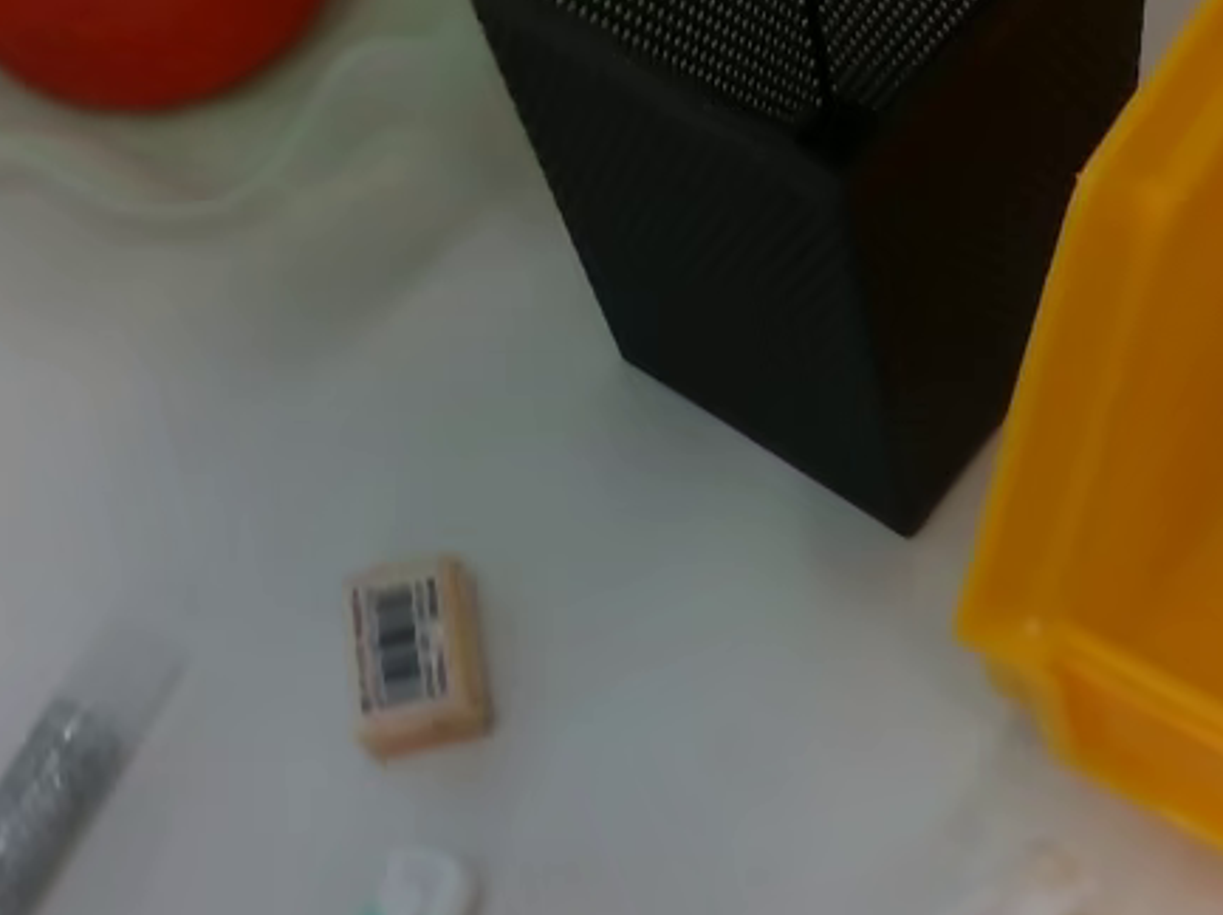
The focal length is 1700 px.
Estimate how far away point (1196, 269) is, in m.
0.216
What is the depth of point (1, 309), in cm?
36.1
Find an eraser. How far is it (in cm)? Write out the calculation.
Location: (413, 614)
Edge pixels: (403, 566), (429, 747)
Span in the image = √((429 - 403)² + (747 - 566)²) = 183 px
Physical span ≈ 3.3 cm
Distance = focal length × physical span / span in the image = 1700 × 3.3 / 183 = 30.7 cm
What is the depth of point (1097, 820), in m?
0.282
